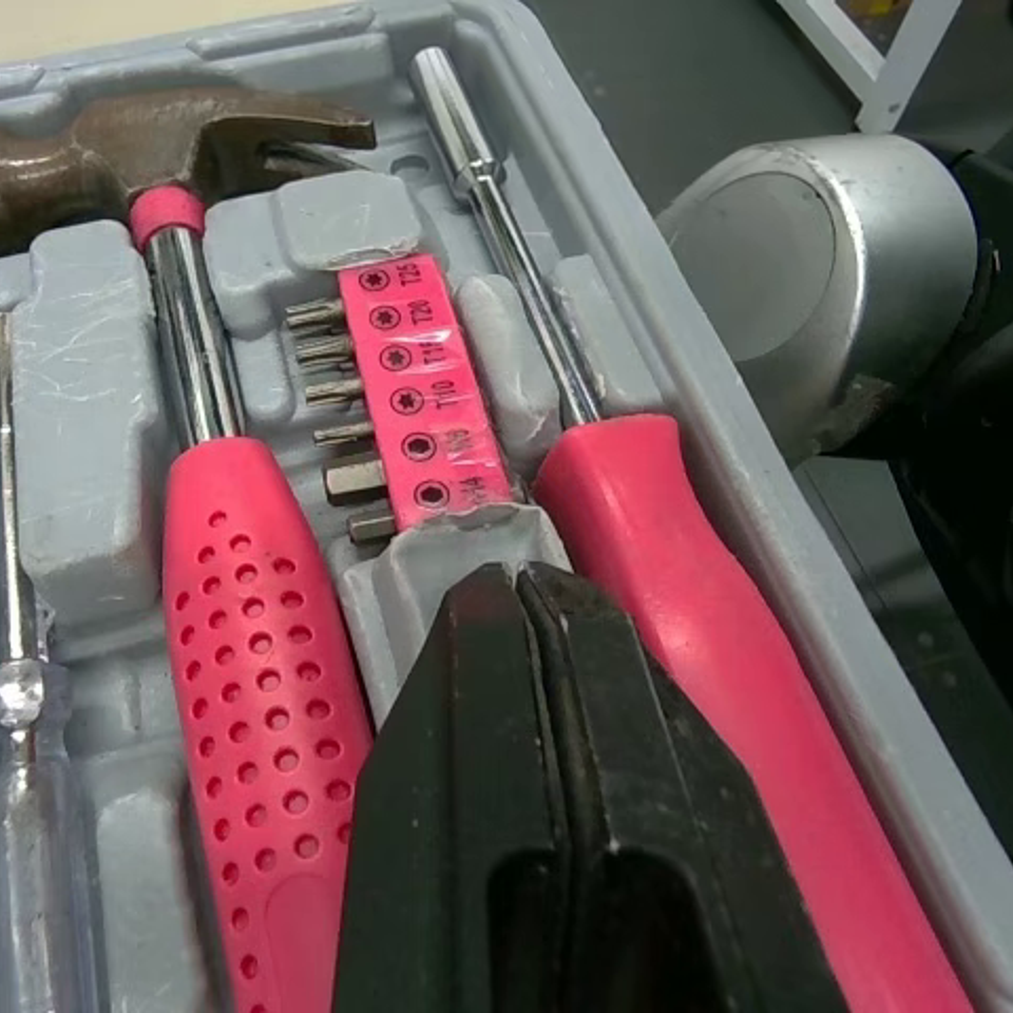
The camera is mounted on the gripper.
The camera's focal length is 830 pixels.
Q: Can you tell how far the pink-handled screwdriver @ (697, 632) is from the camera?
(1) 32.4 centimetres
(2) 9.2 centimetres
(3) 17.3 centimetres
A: (2) 9.2 centimetres
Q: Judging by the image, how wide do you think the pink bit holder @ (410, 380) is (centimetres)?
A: 1.6 centimetres.
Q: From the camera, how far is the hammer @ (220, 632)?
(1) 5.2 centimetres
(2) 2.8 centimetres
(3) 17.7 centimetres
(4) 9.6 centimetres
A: (4) 9.6 centimetres
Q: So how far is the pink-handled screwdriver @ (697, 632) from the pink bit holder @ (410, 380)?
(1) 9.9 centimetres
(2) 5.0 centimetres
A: (2) 5.0 centimetres
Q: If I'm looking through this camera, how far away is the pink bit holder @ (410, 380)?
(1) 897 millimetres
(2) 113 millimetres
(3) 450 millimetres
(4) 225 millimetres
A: (2) 113 millimetres
